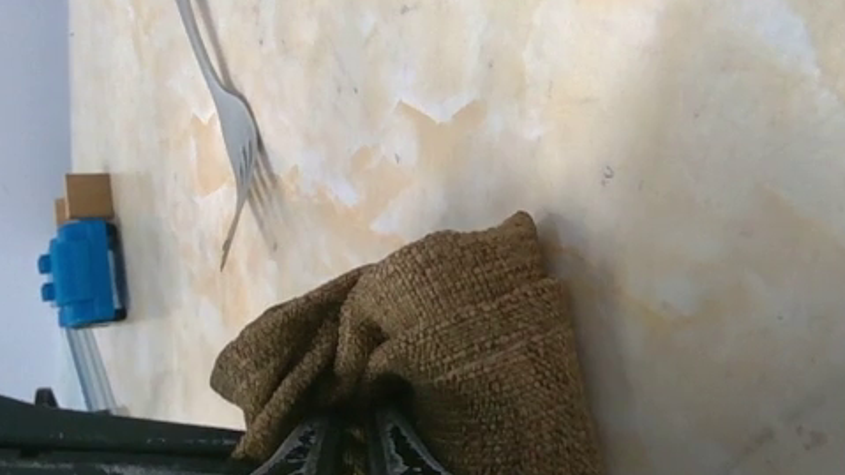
Prompt: How far forward is the grey fork, measured from the fingertips along where the gripper points? Tell me briefly.
Response: Roughly 11.4 centimeters.

Prompt: Estimate how much forward motion is left before the fingertips come level with the small blue toy car. Tell me briefly.
Response: 19.6 centimeters from the fingertips.

Prompt: What's the straight-line gap from fingertip to the cloth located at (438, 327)? Tell me briefly.
Response: About 4.1 centimeters.

Prompt: Sideways move to line up with the small blue toy car, please. Tell me briefly.
Response: 15.3 centimeters left, roughly.

